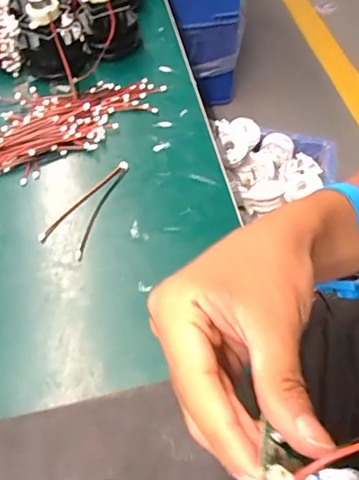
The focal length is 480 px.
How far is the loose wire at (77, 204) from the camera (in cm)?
43.3
